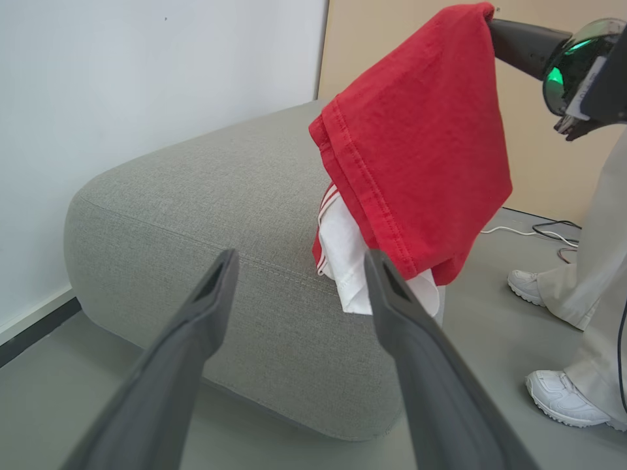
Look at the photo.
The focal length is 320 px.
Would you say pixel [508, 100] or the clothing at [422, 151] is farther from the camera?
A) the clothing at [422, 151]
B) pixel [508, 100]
B)
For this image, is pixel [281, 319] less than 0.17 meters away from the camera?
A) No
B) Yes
A)
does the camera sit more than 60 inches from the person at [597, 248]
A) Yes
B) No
B)
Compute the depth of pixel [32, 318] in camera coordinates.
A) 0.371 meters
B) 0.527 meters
B)
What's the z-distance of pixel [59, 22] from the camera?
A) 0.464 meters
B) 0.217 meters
A)
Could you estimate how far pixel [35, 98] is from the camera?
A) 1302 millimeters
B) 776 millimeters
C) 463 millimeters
C)
